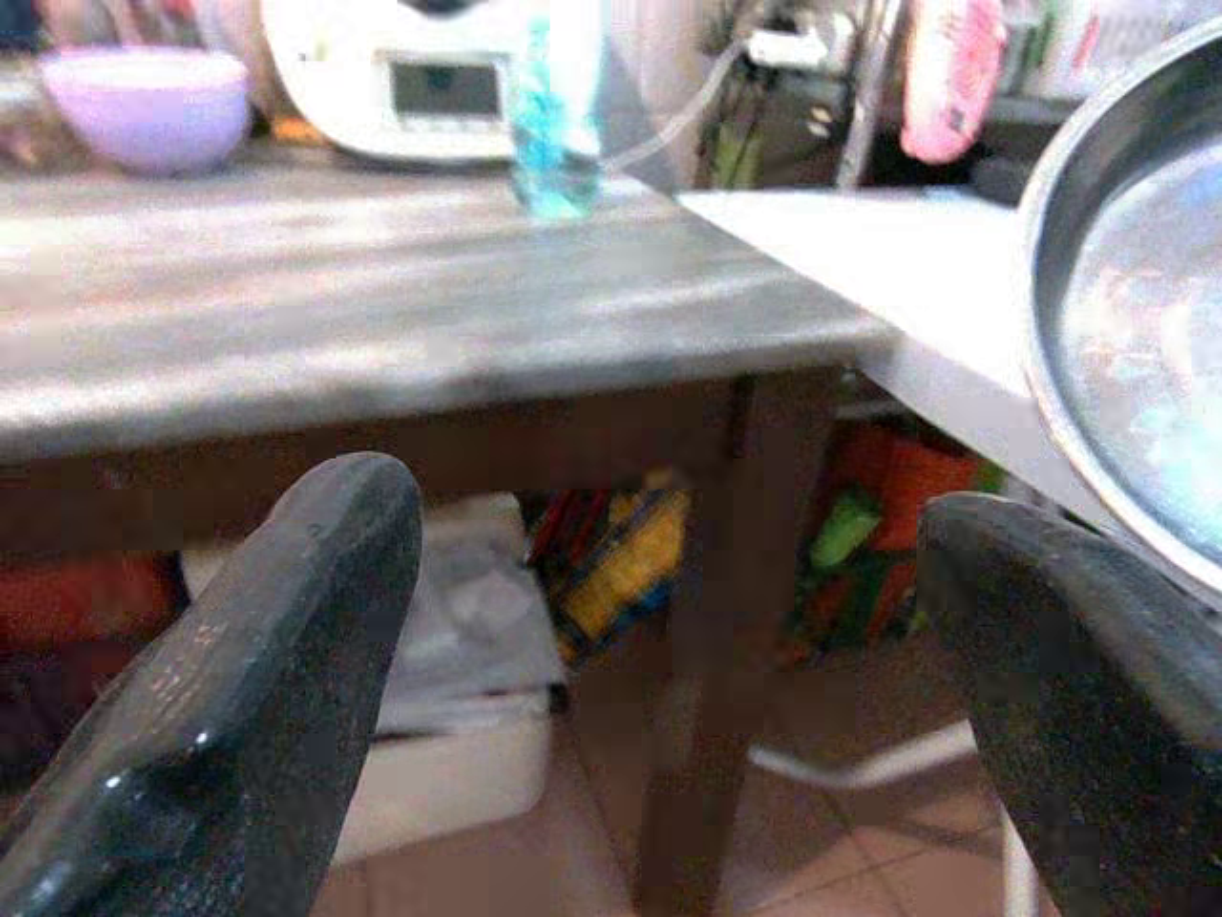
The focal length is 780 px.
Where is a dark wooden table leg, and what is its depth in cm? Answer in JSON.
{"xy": [739, 554], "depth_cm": 51.5}
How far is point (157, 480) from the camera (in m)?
0.360
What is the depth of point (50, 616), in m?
0.855
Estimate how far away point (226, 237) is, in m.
0.486
